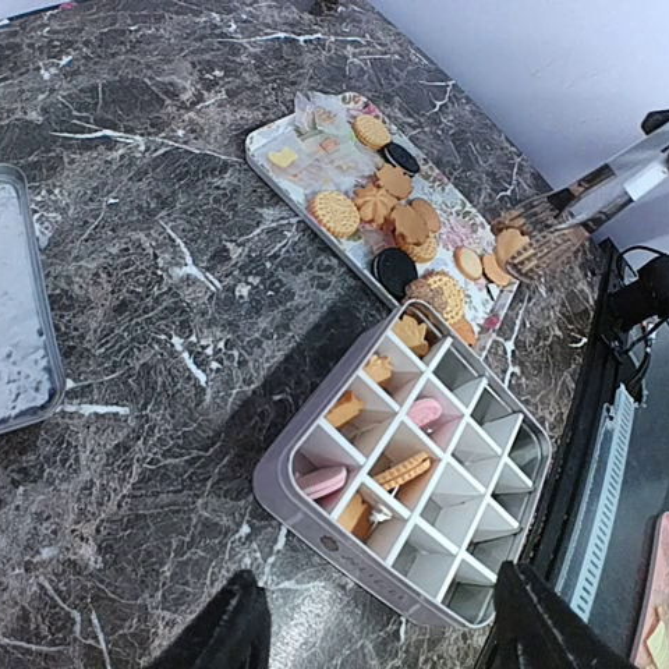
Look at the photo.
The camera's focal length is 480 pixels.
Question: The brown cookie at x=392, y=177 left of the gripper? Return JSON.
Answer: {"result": false}

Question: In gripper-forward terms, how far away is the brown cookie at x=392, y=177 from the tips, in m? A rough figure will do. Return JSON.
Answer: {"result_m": 0.43}

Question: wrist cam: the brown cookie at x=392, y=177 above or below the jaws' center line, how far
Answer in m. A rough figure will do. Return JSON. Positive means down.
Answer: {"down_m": -0.04}

